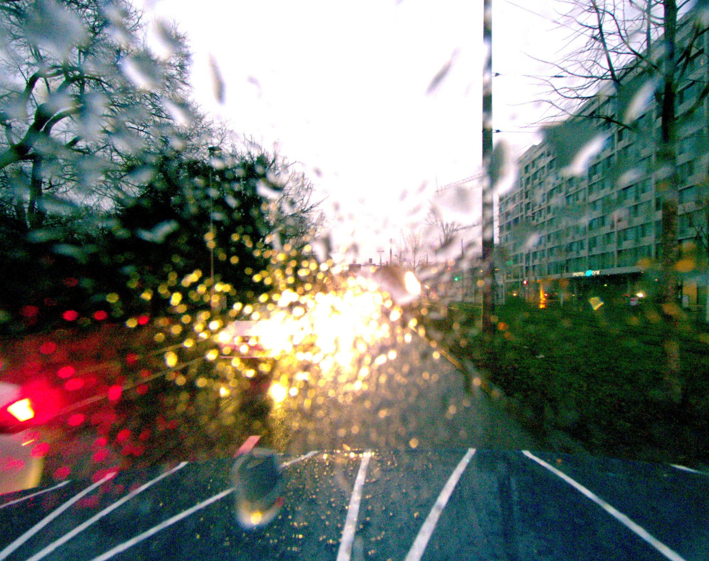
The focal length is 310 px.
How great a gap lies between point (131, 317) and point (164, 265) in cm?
228

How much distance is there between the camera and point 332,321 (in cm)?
2399

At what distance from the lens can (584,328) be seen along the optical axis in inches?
457

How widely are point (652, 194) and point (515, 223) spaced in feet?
136

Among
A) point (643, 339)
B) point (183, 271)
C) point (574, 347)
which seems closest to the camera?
point (574, 347)

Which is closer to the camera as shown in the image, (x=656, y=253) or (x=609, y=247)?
(x=656, y=253)

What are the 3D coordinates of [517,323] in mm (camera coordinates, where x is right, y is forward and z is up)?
(7540, 13644, -1989)

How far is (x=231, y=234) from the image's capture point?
18.8m

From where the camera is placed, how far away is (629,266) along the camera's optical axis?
39.9 meters

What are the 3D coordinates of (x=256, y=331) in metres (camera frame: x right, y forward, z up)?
(-2.26, 7.27, -1.20)

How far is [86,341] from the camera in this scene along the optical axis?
812 cm

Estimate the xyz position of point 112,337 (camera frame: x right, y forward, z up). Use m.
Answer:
(-6.75, 8.92, -1.63)

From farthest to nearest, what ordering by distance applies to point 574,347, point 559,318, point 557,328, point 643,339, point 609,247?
point 609,247
point 559,318
point 557,328
point 643,339
point 574,347

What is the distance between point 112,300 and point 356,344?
8611mm

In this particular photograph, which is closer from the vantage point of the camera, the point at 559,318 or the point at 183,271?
the point at 183,271

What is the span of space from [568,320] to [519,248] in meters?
68.4

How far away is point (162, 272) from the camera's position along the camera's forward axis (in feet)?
42.6

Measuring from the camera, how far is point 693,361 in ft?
20.4

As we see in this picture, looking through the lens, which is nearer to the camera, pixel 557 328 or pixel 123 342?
pixel 123 342

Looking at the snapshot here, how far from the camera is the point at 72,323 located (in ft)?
29.5

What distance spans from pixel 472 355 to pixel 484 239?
121 inches

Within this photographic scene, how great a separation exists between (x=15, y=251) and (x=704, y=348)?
98.0ft

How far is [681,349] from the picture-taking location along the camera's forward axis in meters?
7.39
